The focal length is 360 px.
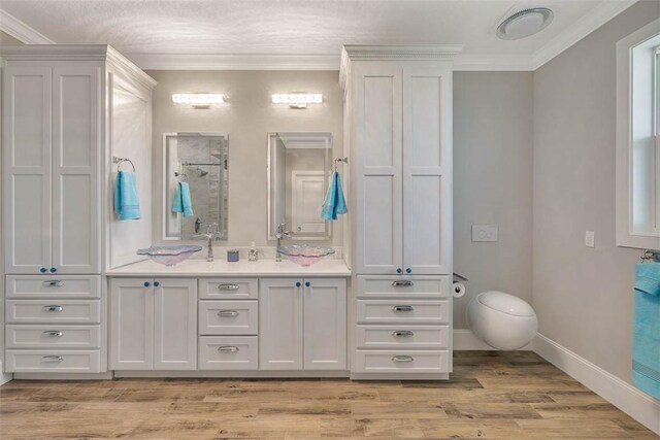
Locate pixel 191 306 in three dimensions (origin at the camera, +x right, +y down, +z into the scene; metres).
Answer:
(-1.01, 0.63, 2.58)

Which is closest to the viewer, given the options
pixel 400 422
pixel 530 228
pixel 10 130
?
pixel 400 422

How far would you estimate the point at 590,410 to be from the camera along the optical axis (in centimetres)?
224

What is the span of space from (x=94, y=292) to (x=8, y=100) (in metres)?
1.48

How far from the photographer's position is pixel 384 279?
257 cm

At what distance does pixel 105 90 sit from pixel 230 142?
3.24 ft

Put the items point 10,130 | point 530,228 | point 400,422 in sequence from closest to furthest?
point 400,422 → point 10,130 → point 530,228

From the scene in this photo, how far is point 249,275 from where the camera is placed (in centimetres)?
258

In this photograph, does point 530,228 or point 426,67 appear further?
point 530,228

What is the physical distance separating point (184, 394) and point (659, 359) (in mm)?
2835

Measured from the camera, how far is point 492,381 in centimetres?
263

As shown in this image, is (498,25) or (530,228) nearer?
(498,25)

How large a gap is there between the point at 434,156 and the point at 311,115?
47.5 inches

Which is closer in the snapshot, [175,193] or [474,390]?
[474,390]

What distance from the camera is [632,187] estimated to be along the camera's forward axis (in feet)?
7.13

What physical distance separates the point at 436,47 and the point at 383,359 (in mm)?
2249

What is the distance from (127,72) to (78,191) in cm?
99

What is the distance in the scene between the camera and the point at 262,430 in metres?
2.04

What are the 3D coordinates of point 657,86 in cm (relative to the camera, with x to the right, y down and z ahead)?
(195, -80, 212)

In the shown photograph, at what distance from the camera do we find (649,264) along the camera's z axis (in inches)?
76.6

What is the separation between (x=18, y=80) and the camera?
2.52 metres

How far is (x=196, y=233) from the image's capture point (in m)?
3.17

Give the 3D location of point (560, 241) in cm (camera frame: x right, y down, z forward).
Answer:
(183, 17, 282)
